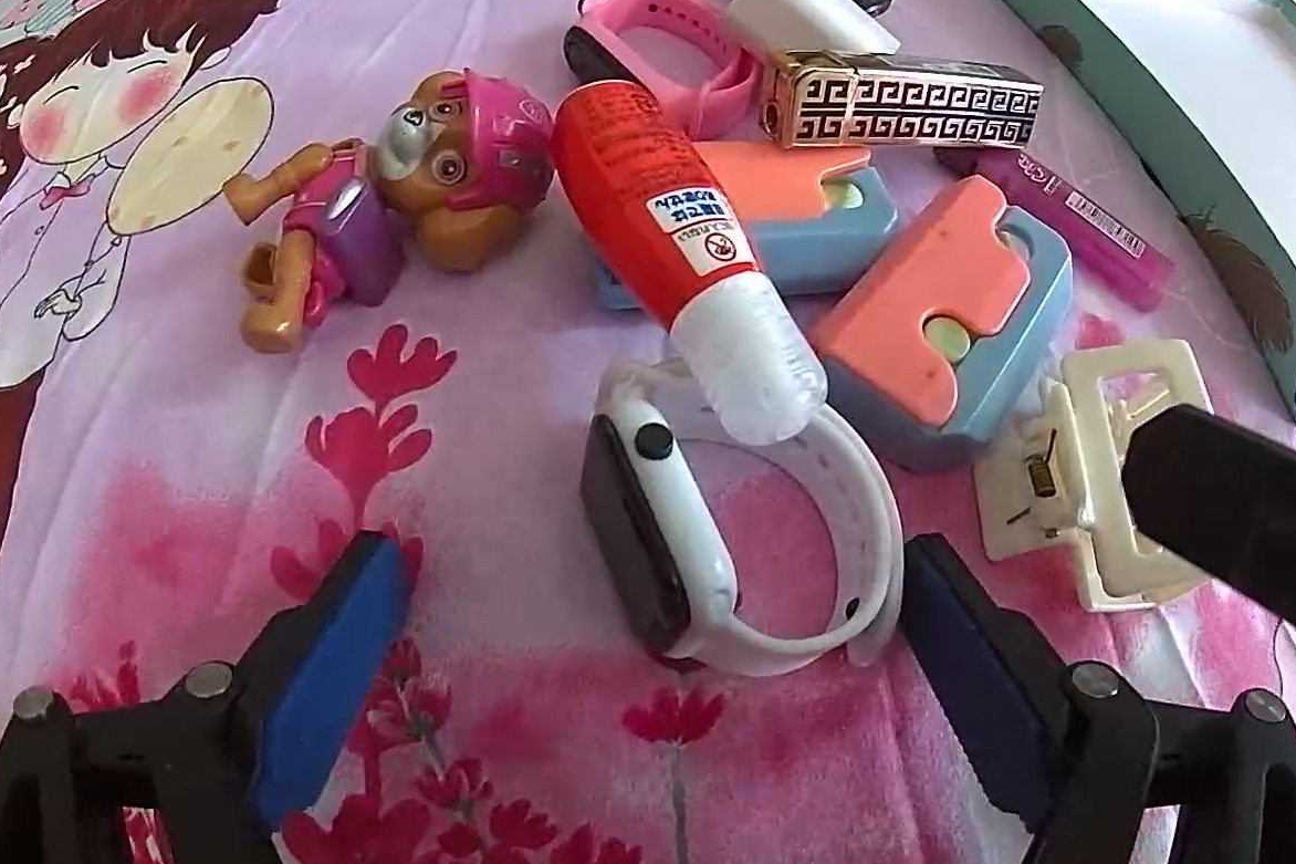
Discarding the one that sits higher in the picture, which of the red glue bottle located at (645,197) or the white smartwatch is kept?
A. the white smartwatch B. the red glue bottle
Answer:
A
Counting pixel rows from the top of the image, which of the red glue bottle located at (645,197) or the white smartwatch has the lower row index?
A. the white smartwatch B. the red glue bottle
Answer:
B
